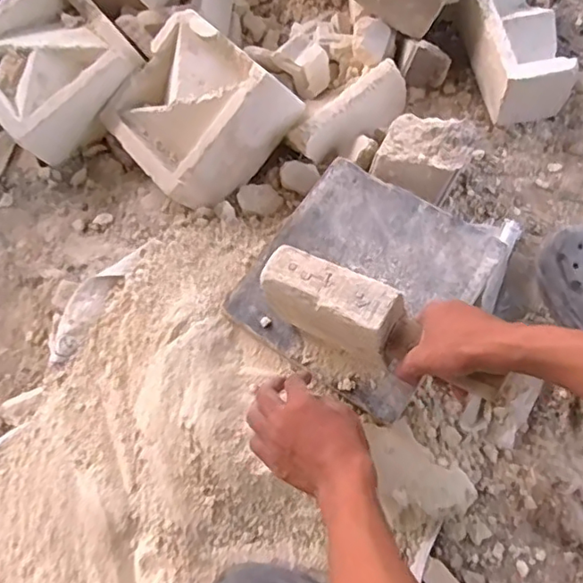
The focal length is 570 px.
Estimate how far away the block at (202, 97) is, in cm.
78.0
